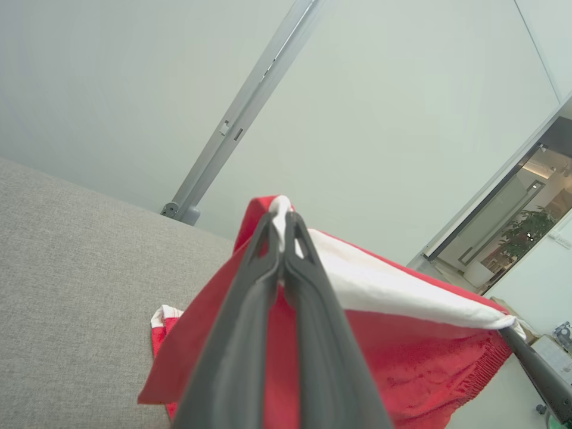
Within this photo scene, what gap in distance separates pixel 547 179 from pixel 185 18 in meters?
4.618

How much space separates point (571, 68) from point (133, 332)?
5.190 feet

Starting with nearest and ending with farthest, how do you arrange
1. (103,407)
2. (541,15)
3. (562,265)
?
1. (103,407)
2. (541,15)
3. (562,265)

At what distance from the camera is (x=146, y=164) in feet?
2.257

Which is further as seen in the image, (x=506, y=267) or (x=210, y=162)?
(x=506, y=267)

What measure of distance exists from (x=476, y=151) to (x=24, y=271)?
129.9cm

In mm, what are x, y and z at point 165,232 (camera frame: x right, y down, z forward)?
(-175, 26, 418)

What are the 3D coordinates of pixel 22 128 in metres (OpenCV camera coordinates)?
(-0.542, -0.177, 0.552)

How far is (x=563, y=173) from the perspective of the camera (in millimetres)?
3520

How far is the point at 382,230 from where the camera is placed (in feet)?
3.787

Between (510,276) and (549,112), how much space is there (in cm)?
318.3

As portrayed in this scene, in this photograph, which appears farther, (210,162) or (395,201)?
(395,201)

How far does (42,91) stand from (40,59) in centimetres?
6.0

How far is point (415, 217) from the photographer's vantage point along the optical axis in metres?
1.184

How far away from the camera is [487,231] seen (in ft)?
13.147

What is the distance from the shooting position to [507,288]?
3.529 metres

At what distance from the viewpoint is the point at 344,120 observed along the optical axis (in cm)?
82.6

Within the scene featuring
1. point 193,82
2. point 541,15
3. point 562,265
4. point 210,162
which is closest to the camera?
point 193,82

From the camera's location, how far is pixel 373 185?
100.4 cm

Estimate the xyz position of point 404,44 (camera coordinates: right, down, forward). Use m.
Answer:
(0.315, -0.453, 0.764)

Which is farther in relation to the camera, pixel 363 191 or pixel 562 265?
pixel 562 265

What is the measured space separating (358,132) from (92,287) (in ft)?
2.580

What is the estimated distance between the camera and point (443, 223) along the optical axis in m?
1.259
